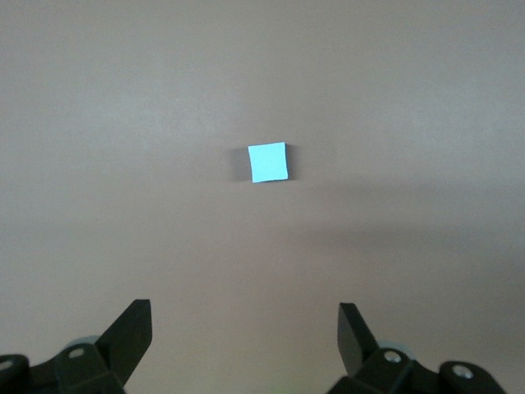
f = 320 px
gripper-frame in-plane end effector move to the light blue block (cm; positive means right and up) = 1.3, 10.0
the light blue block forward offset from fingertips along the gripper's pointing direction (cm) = 37.0
